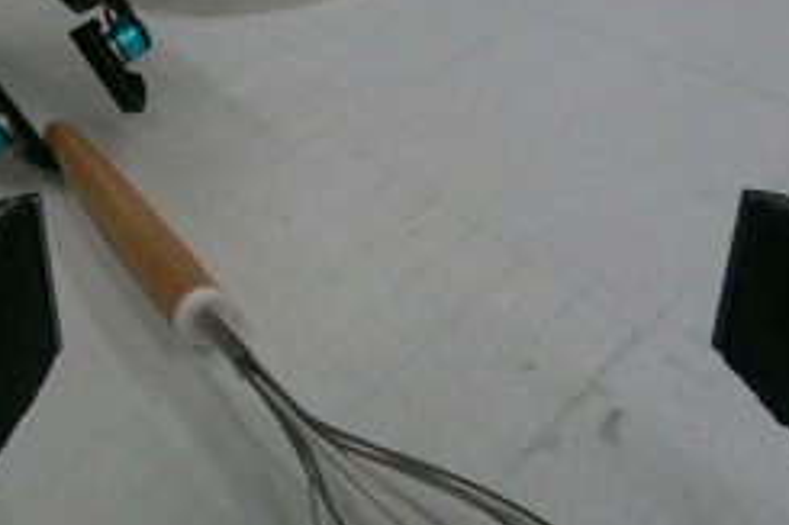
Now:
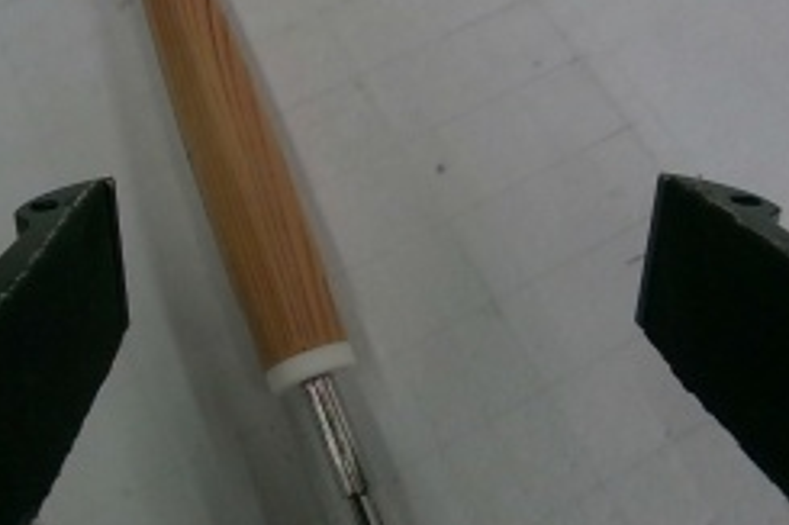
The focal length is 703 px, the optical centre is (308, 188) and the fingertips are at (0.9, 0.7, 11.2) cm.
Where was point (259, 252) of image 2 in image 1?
[162, 252]
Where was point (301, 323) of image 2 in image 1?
[186, 279]
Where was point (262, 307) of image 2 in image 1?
[162, 280]
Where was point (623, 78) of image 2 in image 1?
[384, 154]
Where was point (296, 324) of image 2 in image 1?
[184, 280]
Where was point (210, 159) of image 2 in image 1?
[122, 227]
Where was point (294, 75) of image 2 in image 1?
[187, 196]
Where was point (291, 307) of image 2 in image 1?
[179, 271]
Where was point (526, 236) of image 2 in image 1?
[344, 238]
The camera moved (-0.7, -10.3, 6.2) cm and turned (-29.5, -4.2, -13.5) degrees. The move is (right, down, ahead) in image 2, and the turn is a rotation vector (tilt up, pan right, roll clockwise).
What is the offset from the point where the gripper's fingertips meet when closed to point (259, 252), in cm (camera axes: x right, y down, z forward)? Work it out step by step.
Match in image 1: (162, 252)
Lens distortion: small
With the camera's turn undone = (162, 252) rotated by (29.5, 4.2, 13.5) degrees = (238, -159)
Disparity in y = -159 - 252 = -411 px
Pixels from centre = -159 - 188 = -347 px
Depth = (focal length * move down - pixels from centre * move ahead) / disparity = (703 * (-10.3) - (-347) * 6.2) / (-411) = (-7240.9 - (-2151.4)) / (-411) = -5089.5 / (-411) = 12.4 cm
Right of the camera = (x - centre x) * depth / focal length = (259 - 308) * 12.4 / 703 = -0.9 cm
Down from the camera = (y - centre y) * depth / focal length = (252 - 188) * 12.4 / 703 = 1.1 cm
Offset = (right, down, depth) - fingertips = (-0.9, 1.1, 12.4) - (0.9, 0.7, 11.2) = (-1.8, 0.4, 1.2) cm
Between the fingers? maybe
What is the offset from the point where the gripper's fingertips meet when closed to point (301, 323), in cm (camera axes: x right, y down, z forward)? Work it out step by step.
Match in image 1: (186, 279)
Lens distortion: small
With the camera's turn undone = (186, 279) rotated by (29.5, 4.2, 13.5) degrees = (258, -122)
Disparity in y = -122 - 323 = -445 px
Pixels from centre = -122 - 188 = -310 px
Depth = (focal length * move down - pixels from centre * move ahead) / disparity = (703 * (-10.3) - (-310) * 6.2) / (-445) = (-7240.9 - (-1922)) / (-445) = -5318.9 / (-445) = 12.0 cm
Right of the camera = (x - centre x) * depth / focal length = (301 - 308) * 12.0 / 703 = -0.1 cm
Down from the camera = (y - centre y) * depth / focal length = (323 - 188) * 12.0 / 703 = 2.3 cm
Offset = (right, down, depth) - fingertips = (-0.1, 2.3, 12.0) - (0.9, 0.7, 11.2) = (-1.0, 1.6, 0.8) cm
Between the fingers? no
